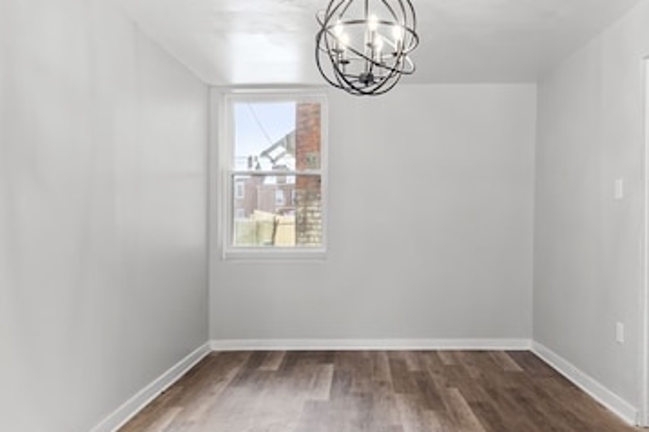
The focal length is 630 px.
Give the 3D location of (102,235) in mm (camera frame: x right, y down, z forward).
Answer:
(-1131, 102, 3360)

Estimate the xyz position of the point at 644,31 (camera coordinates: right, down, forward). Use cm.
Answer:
(172, -99, 323)

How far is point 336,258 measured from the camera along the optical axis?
555cm

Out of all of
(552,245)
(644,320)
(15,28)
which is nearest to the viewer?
(15,28)

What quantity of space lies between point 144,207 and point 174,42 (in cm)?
113

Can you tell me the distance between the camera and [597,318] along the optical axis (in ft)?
12.7

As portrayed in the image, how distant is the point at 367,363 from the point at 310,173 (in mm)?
1759

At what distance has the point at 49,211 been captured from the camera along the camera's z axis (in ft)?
9.21

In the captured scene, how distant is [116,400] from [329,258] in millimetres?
2434

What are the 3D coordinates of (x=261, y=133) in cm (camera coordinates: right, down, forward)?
(-54, -73, 571)

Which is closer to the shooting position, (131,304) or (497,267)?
(131,304)

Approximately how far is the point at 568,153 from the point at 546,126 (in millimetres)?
614

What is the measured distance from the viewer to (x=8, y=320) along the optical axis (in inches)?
97.3

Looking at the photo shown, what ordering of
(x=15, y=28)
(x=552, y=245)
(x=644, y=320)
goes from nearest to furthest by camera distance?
(x=15, y=28), (x=644, y=320), (x=552, y=245)

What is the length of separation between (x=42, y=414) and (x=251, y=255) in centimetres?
300

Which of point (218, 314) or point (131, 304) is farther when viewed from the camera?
point (218, 314)

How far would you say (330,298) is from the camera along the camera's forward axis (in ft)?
18.2

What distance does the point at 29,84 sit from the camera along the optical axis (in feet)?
8.71

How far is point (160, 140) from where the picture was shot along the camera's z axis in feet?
14.1

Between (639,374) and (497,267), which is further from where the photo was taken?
(497,267)

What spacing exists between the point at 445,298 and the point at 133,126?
3.01 metres

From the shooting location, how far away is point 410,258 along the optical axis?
216 inches

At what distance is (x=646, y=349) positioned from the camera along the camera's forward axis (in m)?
3.21
